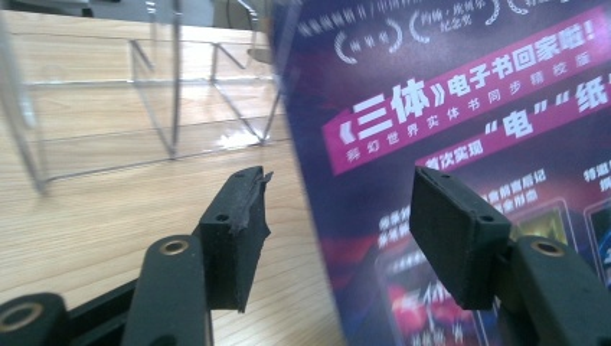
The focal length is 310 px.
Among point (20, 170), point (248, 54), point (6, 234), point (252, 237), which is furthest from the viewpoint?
point (248, 54)

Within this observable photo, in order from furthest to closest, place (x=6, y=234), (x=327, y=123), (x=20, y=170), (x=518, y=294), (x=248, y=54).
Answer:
1. (x=248, y=54)
2. (x=20, y=170)
3. (x=6, y=234)
4. (x=327, y=123)
5. (x=518, y=294)

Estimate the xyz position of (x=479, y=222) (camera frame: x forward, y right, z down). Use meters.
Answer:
(0.068, 0.038, 0.011)

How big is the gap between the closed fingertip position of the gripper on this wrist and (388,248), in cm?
5.2

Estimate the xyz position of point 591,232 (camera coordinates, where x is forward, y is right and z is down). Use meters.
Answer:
(0.146, 0.134, 0.028)

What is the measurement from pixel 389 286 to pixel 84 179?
20.1 cm

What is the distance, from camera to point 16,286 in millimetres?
151

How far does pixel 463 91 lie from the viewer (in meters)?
0.144

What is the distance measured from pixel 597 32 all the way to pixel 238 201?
0.178 m

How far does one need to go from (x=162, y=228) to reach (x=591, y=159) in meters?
0.233

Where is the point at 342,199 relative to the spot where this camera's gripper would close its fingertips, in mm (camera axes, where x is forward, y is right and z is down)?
(31, 7, 5)

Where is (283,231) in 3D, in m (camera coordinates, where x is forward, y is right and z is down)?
(0.223, -0.016, 0.041)

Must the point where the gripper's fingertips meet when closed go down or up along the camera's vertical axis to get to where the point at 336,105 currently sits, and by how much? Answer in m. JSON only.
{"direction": "up", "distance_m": 0.038}

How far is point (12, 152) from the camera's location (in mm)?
205

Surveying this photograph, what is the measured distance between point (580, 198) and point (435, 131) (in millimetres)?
75

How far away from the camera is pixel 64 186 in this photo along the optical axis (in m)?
0.197

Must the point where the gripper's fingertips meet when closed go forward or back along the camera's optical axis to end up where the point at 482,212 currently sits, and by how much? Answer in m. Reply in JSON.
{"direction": "back", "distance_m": 0.043}

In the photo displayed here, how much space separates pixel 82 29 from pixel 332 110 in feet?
1.166

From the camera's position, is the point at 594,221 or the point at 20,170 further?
the point at 20,170

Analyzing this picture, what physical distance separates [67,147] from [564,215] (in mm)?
303

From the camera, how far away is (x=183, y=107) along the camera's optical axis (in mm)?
297

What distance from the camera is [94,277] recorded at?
0.164 m

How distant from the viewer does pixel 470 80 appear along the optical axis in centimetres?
14.4

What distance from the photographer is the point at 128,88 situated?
0.957 ft

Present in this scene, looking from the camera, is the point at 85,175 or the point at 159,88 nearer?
the point at 85,175

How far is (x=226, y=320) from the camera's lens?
167mm

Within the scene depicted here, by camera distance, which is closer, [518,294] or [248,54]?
[518,294]
